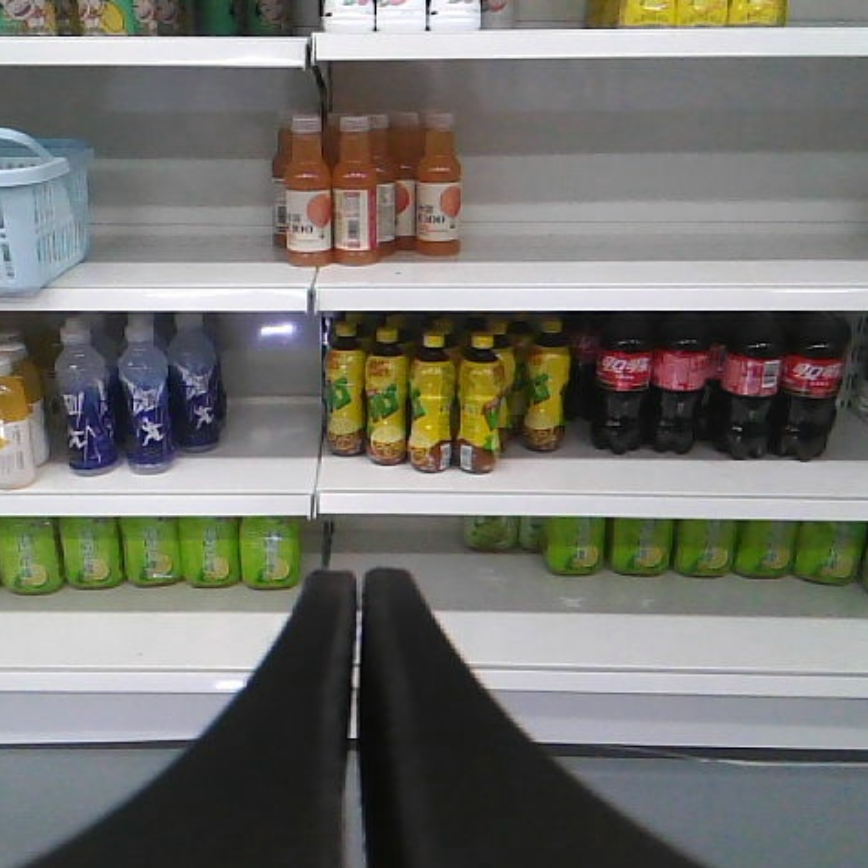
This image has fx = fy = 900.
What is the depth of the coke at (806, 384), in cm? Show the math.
True size ≈ 7.4 cm
Opposite edges: (783, 380), (837, 391)
Apparent size = √((837 − 783)² + (391 − 380)²) = 55 px
Distance = focal length × true size / apparent size = 900 × 7.4 / 55 = 121.1 cm
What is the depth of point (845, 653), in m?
1.31
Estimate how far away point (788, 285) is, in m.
1.09
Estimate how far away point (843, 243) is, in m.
1.39
